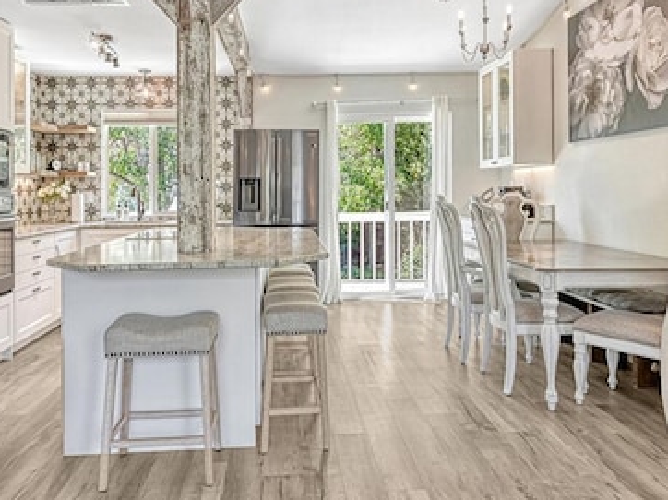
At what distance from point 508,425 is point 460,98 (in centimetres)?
430

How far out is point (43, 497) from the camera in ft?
8.19

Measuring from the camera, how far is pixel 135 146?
273 inches

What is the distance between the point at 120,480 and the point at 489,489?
4.67 feet

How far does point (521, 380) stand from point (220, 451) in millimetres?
1962

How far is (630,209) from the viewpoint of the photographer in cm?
443

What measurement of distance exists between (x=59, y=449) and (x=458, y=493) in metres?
1.71

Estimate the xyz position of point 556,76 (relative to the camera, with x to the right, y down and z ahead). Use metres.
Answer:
(1.83, -1.44, 5.42)

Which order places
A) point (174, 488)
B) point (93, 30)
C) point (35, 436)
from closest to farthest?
point (174, 488) → point (35, 436) → point (93, 30)

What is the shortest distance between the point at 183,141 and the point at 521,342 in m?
3.32

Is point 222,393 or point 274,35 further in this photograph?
point 274,35

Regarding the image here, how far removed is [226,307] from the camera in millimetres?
2943

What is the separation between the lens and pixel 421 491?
2.58 meters

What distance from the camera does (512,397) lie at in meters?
3.72

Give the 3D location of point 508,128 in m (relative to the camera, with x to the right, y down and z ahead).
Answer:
(1.50, -1.06, 5.70)

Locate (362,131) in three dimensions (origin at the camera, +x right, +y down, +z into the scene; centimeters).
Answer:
(30, -126, 690)

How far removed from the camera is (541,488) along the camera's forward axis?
262 cm

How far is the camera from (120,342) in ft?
8.33

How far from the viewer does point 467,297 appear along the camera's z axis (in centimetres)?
438

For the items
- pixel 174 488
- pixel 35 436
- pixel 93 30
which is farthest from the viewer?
pixel 93 30

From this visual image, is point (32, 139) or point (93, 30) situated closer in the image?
point (93, 30)

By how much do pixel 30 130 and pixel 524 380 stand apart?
4797 mm
